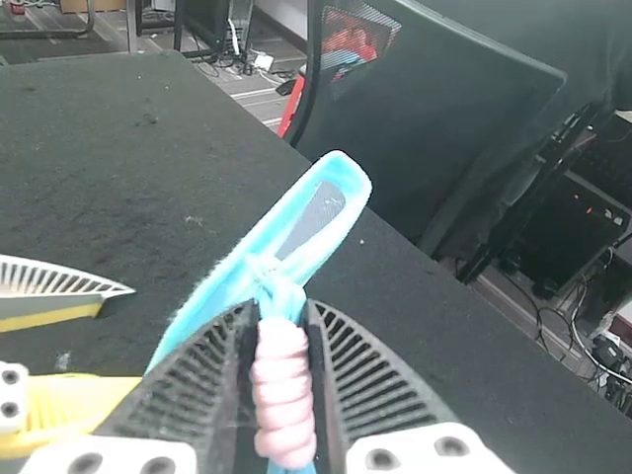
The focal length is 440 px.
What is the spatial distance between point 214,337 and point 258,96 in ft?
7.14

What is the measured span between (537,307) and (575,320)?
133 mm

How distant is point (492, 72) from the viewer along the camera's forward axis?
0.69m

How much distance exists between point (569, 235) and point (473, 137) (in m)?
0.97

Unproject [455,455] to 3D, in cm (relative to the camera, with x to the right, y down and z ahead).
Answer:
(2.3, 3.8, 7.8)

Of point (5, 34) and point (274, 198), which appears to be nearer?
point (274, 198)

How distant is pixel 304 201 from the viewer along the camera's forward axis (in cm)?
17.3

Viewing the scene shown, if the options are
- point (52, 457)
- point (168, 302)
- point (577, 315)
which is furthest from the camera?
point (577, 315)

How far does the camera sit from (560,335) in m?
1.51

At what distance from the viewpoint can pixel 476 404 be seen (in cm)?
39.3

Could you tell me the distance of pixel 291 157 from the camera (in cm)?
57.5

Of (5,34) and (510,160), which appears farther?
(5,34)

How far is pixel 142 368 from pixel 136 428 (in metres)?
0.28

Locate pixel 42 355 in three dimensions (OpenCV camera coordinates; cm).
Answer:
(-20.1, 8.5, 31.8)

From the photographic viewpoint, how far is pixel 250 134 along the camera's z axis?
0.58m

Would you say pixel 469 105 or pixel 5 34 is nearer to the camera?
pixel 469 105

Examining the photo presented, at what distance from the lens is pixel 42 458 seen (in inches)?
2.86

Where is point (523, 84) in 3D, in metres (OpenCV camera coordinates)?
(0.306, -0.235, 0.686)

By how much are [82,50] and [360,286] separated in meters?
2.06

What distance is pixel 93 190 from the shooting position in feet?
1.45

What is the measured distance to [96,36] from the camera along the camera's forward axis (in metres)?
2.08

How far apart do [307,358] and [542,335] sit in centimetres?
157.0

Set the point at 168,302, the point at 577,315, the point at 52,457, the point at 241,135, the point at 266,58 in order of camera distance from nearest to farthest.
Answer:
the point at 52,457
the point at 168,302
the point at 241,135
the point at 577,315
the point at 266,58
